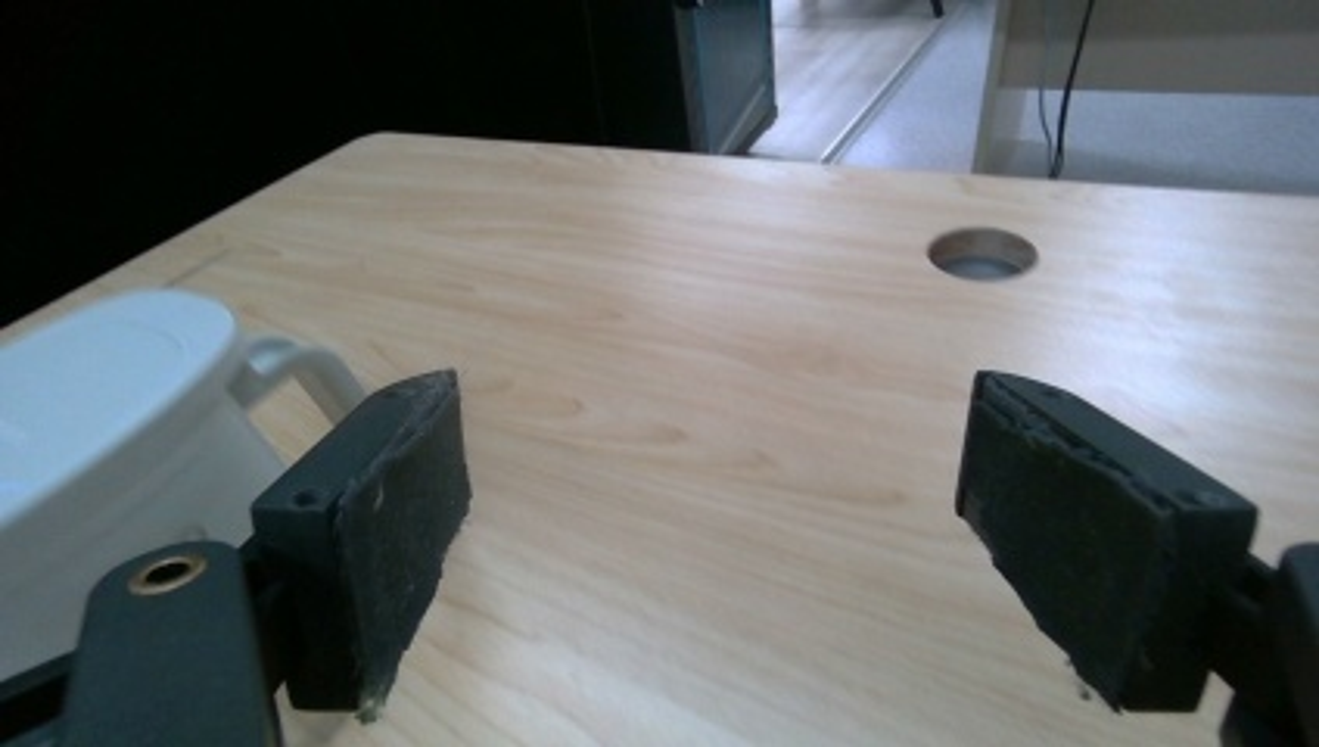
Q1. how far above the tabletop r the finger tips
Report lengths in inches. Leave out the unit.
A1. 4.5

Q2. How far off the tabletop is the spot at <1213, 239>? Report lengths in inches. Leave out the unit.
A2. 0.0

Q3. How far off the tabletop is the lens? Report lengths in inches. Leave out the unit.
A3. 7.6

